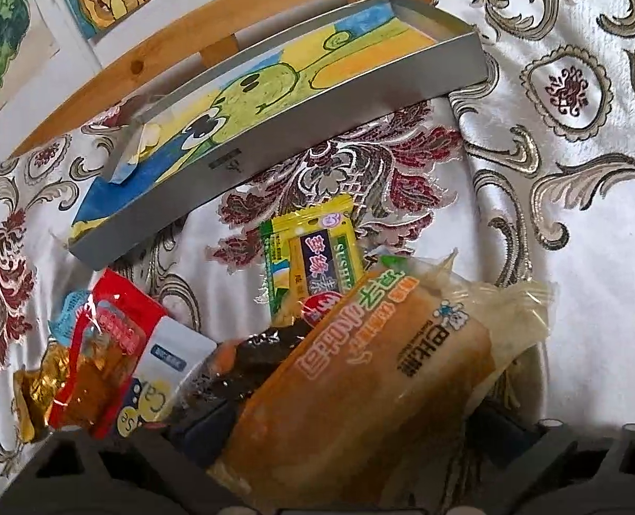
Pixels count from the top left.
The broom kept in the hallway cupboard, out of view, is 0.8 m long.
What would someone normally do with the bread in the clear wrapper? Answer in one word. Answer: Eat
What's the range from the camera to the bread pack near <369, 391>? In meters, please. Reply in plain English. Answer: It's about 0.110 meters away.
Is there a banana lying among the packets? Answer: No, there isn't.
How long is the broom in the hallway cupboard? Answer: The broom in the hallway cupboard is 0.8 m long.
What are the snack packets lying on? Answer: They are lying on a pale fabric with a red and silver ornate pattern.
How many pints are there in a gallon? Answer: There are 8 pints in a gallon.
